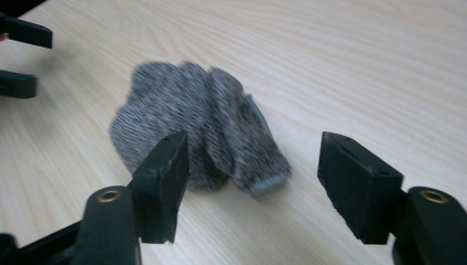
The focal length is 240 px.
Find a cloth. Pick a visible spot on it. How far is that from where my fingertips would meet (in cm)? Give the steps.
Where the fingertips would meet: at (252, 146), depth: about 11.2 cm
Cloth: at (204, 133), depth: about 16.3 cm
Forward = object depth - fingertip depth = 16.3 - 11.2 = 5.1 cm
Right of the fingertips: about -2.8 cm
Down from the fingertips: about -0.6 cm
Total distance = sqrt(forward^2 + right^2 + down^2) = sqrt(5.1^2 + (-2.8)^2 + (-0.6)^2) = 5.8 cm
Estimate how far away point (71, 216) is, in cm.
19.3
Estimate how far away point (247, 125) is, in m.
0.166
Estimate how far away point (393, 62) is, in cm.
21.3
